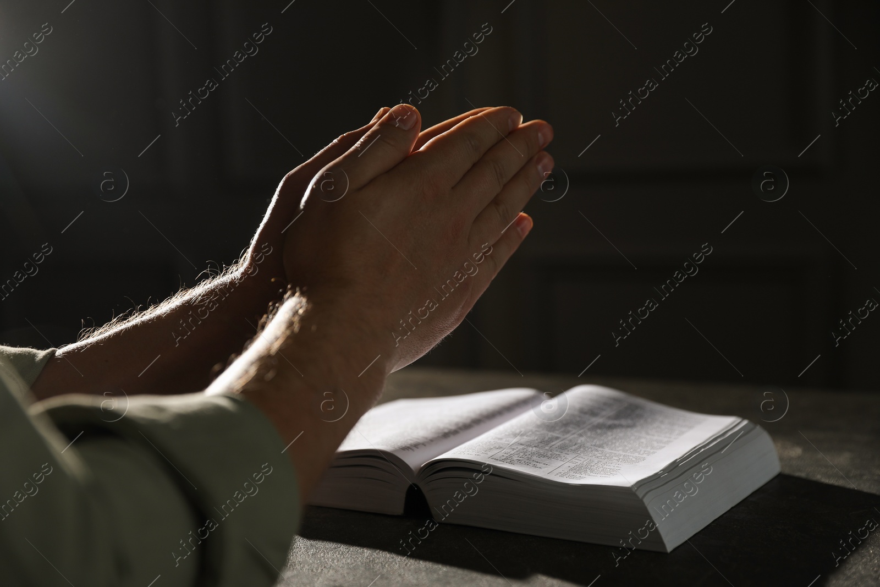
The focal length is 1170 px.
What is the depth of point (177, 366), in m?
0.737
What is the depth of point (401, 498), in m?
0.700
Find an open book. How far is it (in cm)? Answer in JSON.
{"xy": [554, 463], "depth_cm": 69.7}
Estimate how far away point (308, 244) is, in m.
0.651
